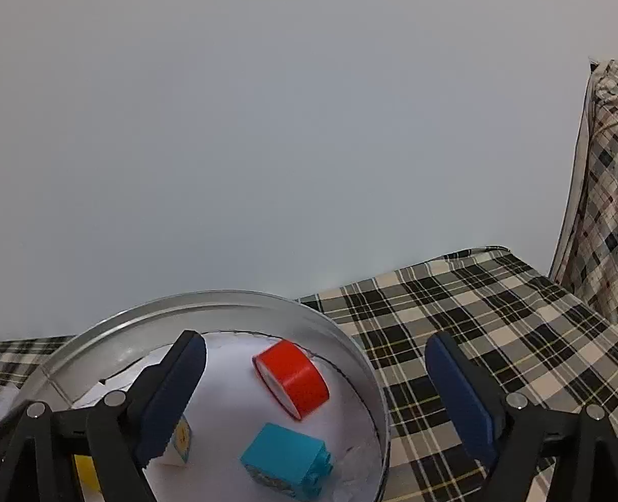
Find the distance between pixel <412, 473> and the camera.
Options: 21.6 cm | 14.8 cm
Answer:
14.8 cm
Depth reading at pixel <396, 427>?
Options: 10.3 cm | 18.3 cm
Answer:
18.3 cm
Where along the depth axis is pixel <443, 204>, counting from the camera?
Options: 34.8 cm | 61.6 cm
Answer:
34.8 cm
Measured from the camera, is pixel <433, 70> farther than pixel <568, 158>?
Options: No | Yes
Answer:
No
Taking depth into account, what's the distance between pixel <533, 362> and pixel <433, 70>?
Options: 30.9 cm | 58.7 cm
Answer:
30.9 cm
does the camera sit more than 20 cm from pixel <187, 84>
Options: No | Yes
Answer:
Yes
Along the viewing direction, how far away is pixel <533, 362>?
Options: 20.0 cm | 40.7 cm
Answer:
20.0 cm
